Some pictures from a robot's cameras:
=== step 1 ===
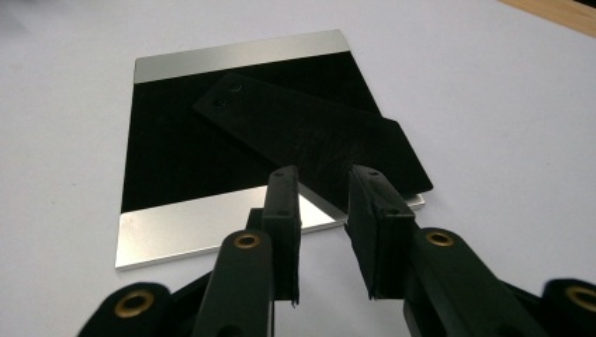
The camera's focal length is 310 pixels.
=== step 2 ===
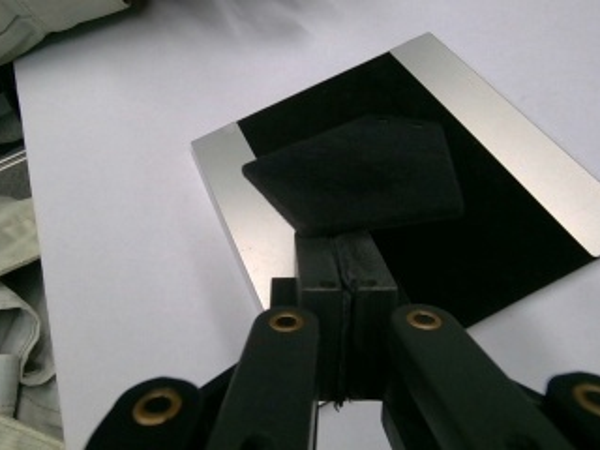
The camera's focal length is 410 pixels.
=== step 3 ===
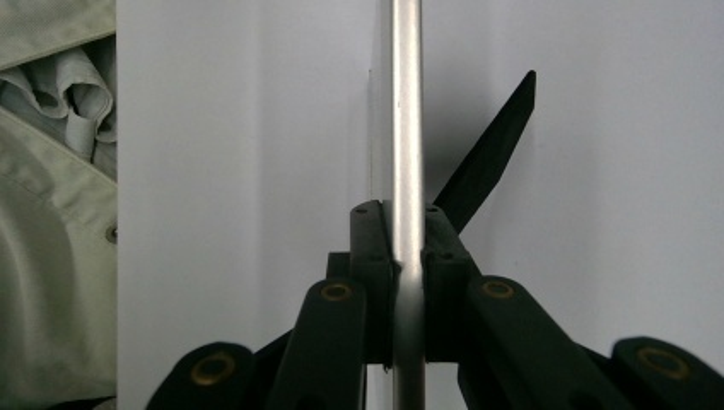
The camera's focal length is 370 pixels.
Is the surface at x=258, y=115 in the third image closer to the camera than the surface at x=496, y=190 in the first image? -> No
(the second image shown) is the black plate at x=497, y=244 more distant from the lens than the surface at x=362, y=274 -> Yes
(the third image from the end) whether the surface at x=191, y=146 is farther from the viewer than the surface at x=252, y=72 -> No
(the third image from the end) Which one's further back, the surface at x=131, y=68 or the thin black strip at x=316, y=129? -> The surface at x=131, y=68
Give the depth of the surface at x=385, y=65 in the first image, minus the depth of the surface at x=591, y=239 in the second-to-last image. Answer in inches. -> 2.3 inches
